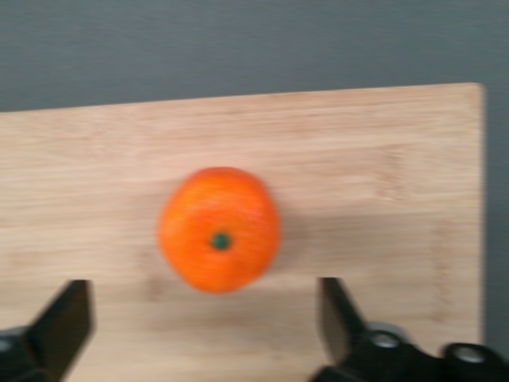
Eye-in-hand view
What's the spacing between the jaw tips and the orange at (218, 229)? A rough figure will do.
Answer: About 0.04 m.
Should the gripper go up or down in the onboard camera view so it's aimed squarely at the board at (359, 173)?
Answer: Up.
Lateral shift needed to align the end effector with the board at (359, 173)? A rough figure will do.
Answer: Right 0.09 m.
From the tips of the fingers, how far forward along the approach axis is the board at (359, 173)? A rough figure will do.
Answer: About 0.08 m.
